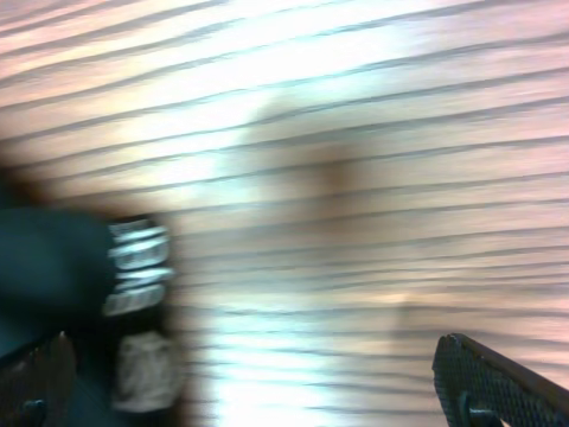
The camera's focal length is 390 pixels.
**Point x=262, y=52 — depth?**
~11.6 centimeters

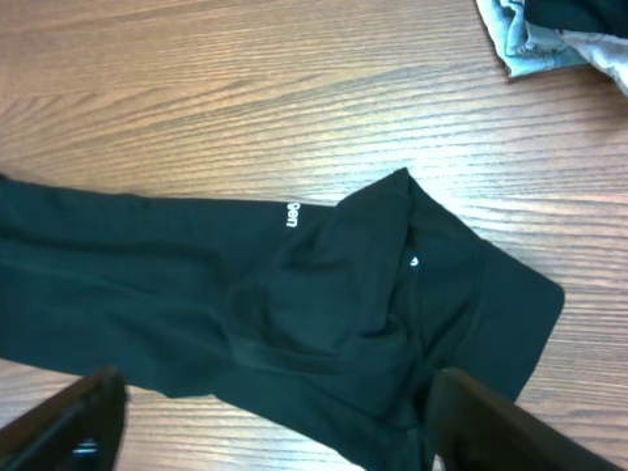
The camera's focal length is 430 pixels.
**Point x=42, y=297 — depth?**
~43.4 centimeters

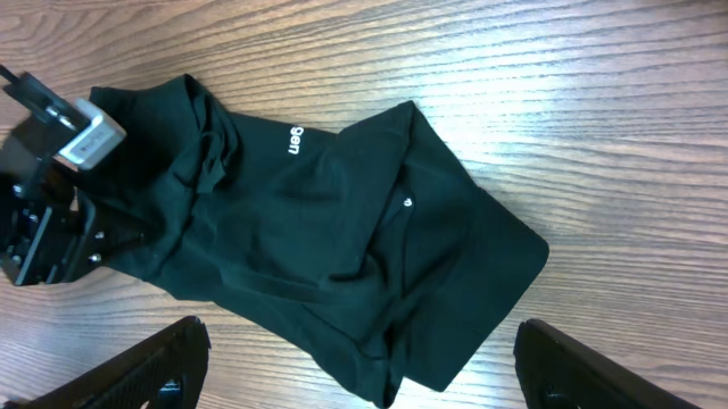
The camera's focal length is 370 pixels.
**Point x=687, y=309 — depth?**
~26.4 centimeters

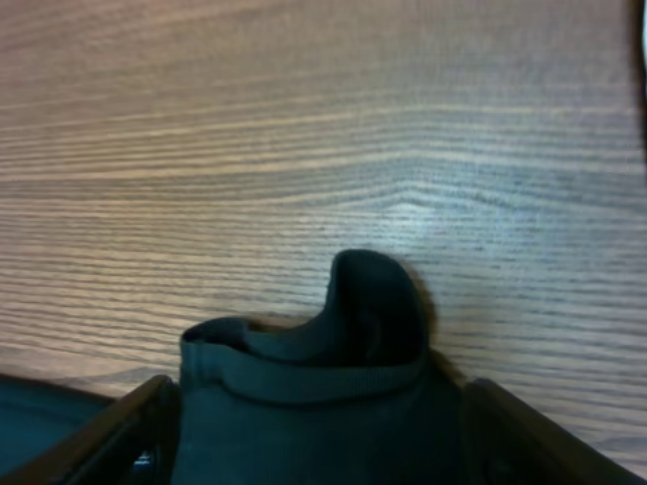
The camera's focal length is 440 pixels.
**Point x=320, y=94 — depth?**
~20.0 centimeters

